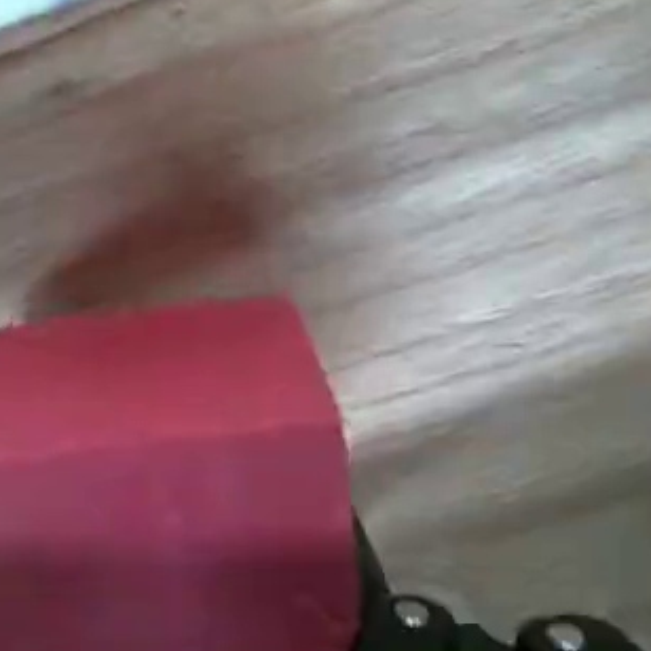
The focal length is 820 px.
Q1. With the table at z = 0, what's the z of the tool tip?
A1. The tips are 1.6cm up.

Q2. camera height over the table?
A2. It's 15.4cm up.

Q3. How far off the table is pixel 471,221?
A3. It's 0.0cm up.

